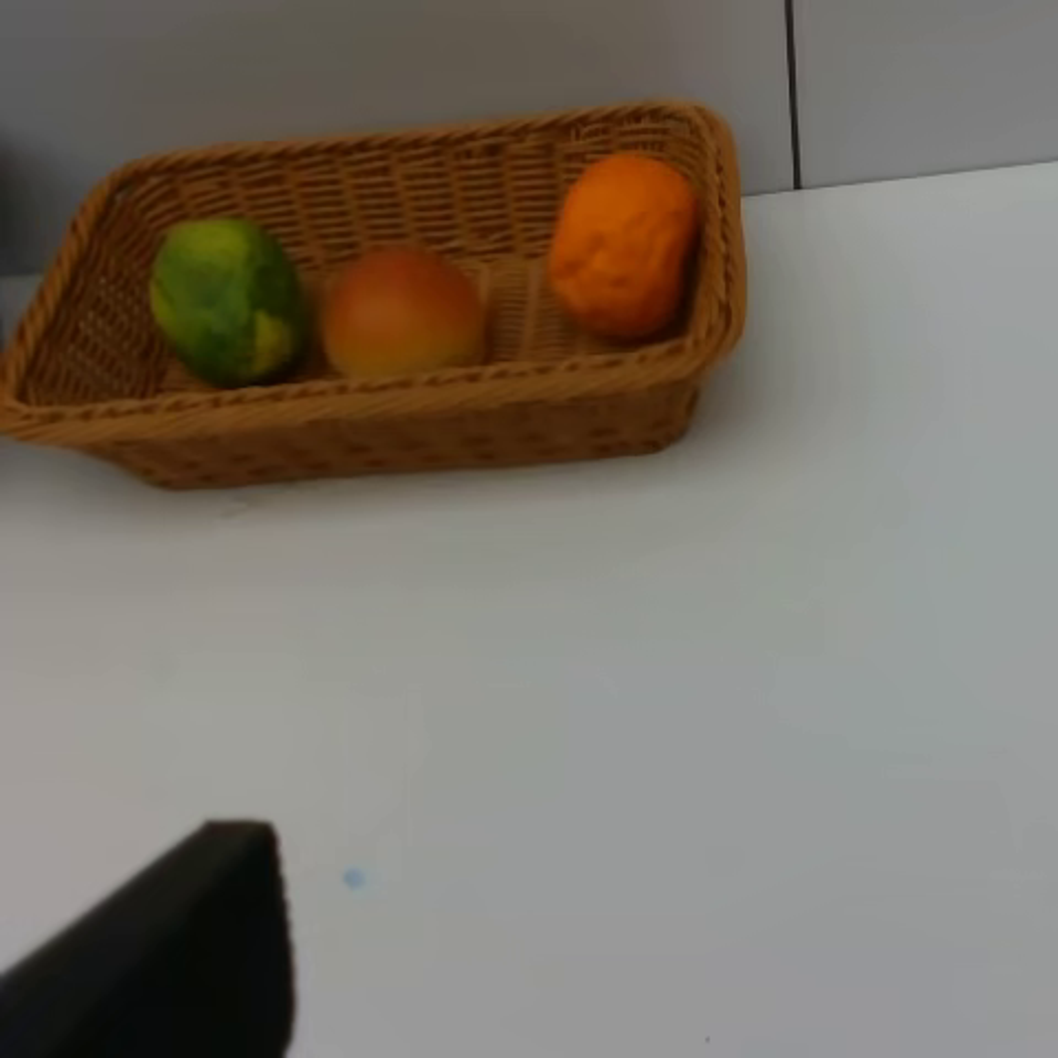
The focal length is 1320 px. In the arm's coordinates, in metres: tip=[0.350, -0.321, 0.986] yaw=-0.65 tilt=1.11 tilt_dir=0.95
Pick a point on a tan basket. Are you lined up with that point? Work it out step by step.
Tan basket: at (400, 422)
Spot straight below the gripper: below the picture
Offset right in the picture ≈ -0.136 m
Offset up in the picture ≈ 0.315 m
Picture right, in the arm's axes = (cos(yaw), sin(yaw)) = (cos(-0.65), sin(-0.65)) = (0.796, -0.605)
Picture up, in the arm's axes = (-sin(yaw), cos(yaw)) = (0.605, 0.796)
Move = offset right × picture right + offset up × picture up = -0.136 × (0.796, -0.605) + 0.315 × (0.605, 0.796) = (0.082, 0.333) m
Goal = tip + move = (0.350, -0.321) + (0.082, 0.333) = (0.432, 0.012) m
Distance to move = √(0.082² + 0.333²) = 0.343 m
Lined up (within 0.02 m)? 0.343 ≥ 0.02, so no
